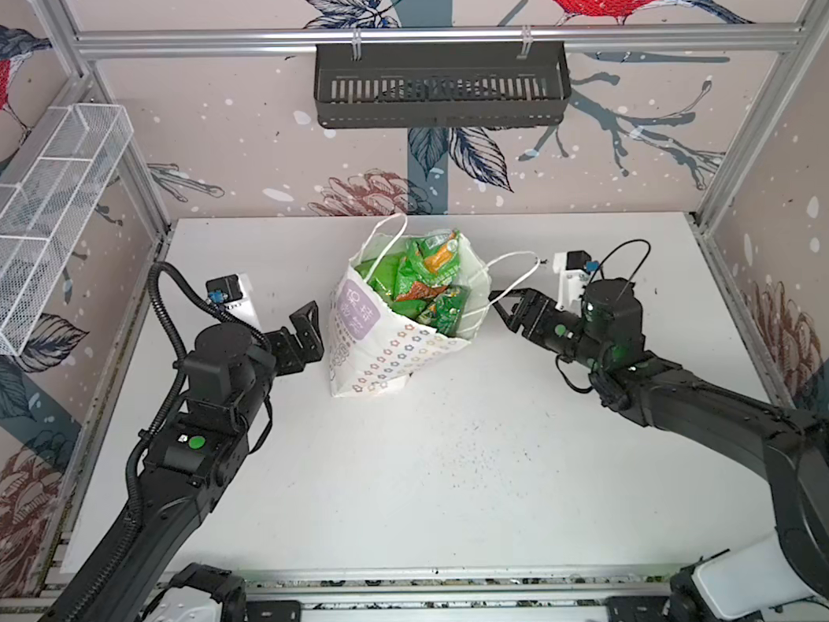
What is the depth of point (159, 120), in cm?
107.9
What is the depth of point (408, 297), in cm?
87.6
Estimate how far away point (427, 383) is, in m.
0.99
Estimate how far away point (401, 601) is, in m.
0.78
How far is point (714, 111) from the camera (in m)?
1.07
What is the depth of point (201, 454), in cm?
55.7
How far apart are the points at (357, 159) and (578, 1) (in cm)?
48.5
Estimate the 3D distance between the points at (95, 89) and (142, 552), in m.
0.82
